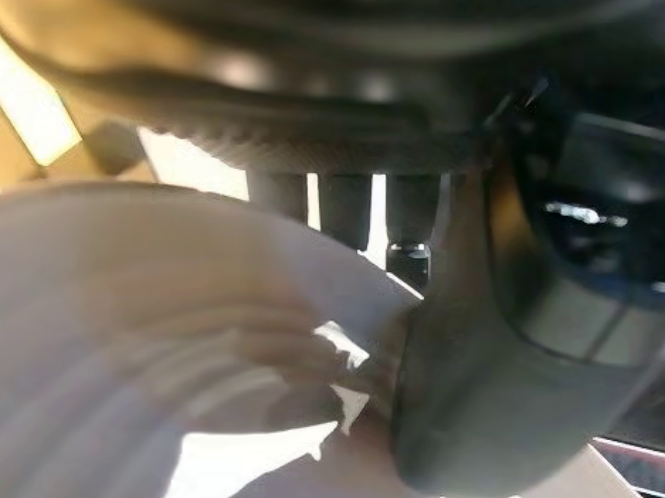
The point at (x=438, y=277) sits 0.060 metres from the camera.
Along the camera's viewing axis, the point at (x=512, y=430) is 0.060 metres out.
The estimated depth of the point at (x=312, y=291) from the camera is 0.092 metres.
The point at (x=41, y=321) has a depth from the camera of 0.092 metres.
The distance separating the point at (x=329, y=163) and the point at (x=311, y=263) is roughly 0.022 metres.
